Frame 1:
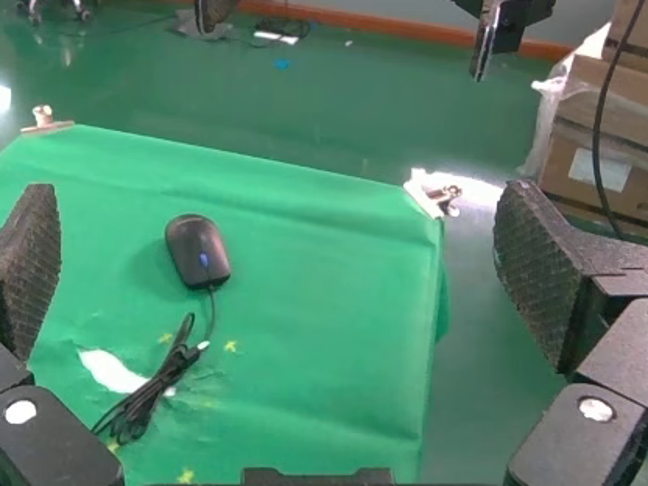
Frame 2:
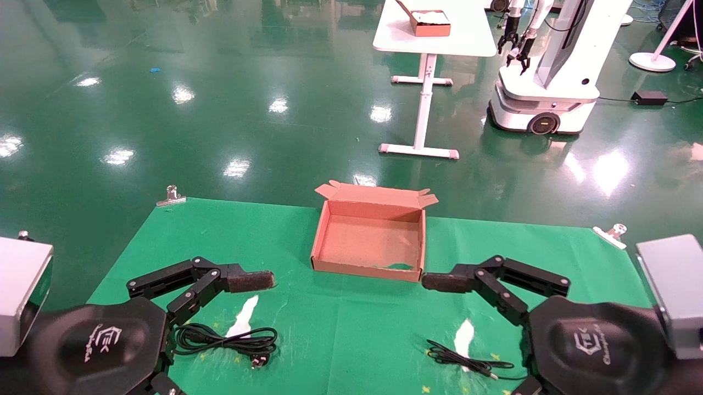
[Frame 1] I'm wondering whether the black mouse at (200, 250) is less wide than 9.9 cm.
yes
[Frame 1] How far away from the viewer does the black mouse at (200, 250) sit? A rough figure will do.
about 72 cm
